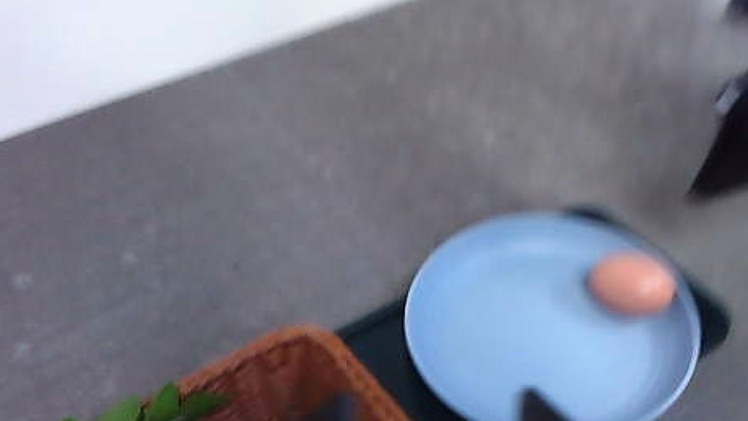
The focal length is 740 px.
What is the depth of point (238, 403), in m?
0.45
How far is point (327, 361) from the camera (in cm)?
45.3
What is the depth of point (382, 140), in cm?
70.6
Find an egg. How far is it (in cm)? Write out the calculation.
Location: (631, 282)
Edge pixels: (589, 283), (675, 283)
Apparent size = 675 − 589 = 86 px
Physical size ≈ 6.2 cm
Depth = focal length × physical size / apparent size = 740 × 6.2 / 86 = 53.3 cm
